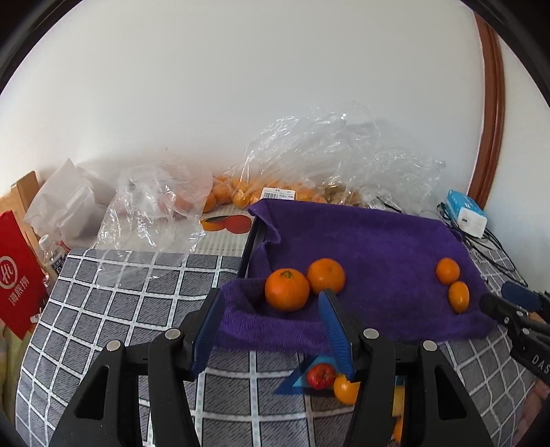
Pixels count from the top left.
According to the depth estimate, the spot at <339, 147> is 0.37 m from the camera.
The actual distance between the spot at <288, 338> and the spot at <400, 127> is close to 0.49 m.
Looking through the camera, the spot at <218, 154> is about 0.41 m away.
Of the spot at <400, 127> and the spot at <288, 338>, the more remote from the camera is the spot at <400, 127>.
